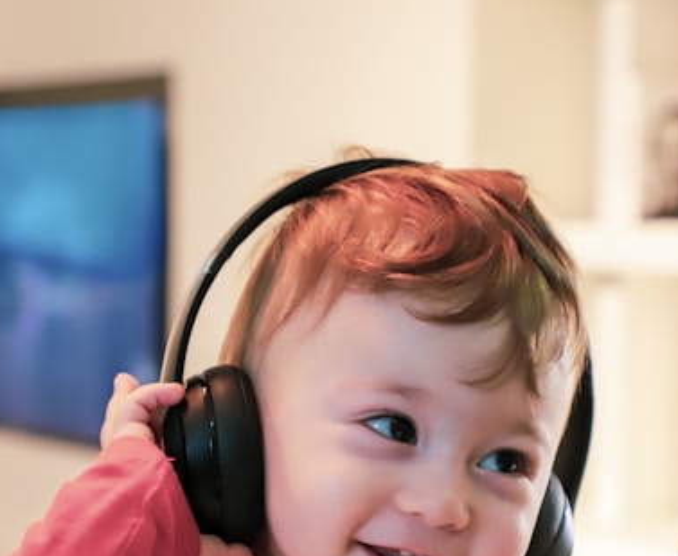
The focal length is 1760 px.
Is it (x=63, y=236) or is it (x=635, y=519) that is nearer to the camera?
(x=635, y=519)

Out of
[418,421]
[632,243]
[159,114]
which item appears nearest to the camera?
[418,421]

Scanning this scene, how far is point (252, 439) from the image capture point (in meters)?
0.86

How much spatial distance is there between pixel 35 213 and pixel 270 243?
3.26m

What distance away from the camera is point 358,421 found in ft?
2.79

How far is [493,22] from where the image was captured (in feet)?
8.85

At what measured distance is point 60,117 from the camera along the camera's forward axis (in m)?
3.95

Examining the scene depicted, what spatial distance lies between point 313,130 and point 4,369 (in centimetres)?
146

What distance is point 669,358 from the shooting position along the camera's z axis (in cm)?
271

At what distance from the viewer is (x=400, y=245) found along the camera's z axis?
86 centimetres

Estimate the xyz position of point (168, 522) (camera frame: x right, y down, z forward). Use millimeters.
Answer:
(-81, 116, 831)

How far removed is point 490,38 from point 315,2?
0.48m

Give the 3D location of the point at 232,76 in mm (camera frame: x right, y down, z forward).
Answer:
(-198, -377, 3321)

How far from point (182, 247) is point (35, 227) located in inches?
27.7

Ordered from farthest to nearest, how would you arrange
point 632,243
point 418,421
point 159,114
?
point 159,114 > point 632,243 > point 418,421

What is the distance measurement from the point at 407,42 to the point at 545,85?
0.25m

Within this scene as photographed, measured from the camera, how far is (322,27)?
10.0 ft

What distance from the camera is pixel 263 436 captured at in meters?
0.88

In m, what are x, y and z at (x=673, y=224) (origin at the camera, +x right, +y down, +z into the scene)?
(0.49, -0.08, 2.55)

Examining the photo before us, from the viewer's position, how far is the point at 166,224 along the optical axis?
141 inches

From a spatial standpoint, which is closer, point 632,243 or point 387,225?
point 387,225

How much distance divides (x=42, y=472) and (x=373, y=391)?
3.22 meters
